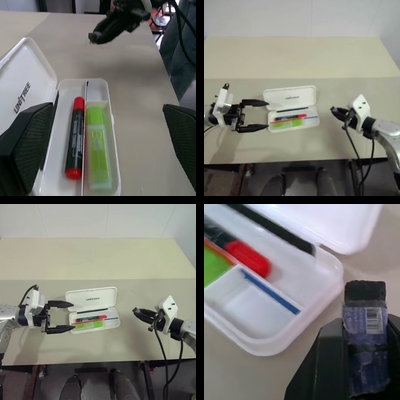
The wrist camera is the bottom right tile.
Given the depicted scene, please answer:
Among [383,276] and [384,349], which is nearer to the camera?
[384,349]

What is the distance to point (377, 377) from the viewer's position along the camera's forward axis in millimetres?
76

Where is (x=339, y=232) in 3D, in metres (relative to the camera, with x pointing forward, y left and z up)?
(0.195, -0.028, 0.051)

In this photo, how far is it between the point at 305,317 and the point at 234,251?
71mm

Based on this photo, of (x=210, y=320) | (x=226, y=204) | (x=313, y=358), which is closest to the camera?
(x=313, y=358)

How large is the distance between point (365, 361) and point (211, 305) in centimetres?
13.9

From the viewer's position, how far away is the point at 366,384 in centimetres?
7.6

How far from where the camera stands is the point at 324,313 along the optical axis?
0.627 ft

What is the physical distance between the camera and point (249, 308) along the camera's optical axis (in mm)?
196

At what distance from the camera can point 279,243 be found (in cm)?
22.6

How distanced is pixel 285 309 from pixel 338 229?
0.228ft

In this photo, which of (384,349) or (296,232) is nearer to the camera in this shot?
(384,349)

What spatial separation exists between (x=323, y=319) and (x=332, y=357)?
121mm

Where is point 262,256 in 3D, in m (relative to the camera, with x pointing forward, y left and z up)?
(0.203, 0.028, 0.033)

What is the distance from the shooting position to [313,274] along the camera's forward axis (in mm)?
207

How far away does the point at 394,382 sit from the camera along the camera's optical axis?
2.79 inches

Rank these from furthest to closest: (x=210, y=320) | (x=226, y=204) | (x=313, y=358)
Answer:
1. (x=226, y=204)
2. (x=210, y=320)
3. (x=313, y=358)

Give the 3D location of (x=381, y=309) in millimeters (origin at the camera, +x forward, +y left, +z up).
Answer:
(87, -26, -3)

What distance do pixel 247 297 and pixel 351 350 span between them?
0.13m

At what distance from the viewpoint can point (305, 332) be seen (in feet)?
0.61

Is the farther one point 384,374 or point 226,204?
point 226,204

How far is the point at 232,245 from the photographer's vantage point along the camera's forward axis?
20.4 cm
